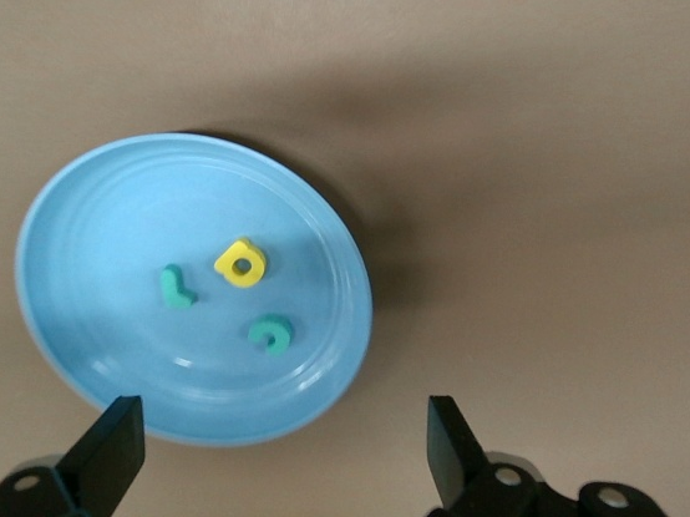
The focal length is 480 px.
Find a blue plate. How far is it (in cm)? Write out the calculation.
Position in the image: (103, 254)
Edges: (32, 206), (358, 369)
Size in pixels = sqrt((358 - 32)^2 + (369 - 206)^2) = 364 px
Physical size: about 19.6 cm
Distance from the camera = focal length * physical size / size in pixels = 480 * 19.6 / 364 = 25.8 cm
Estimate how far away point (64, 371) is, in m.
0.286
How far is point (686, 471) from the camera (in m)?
0.325
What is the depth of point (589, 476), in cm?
33.2
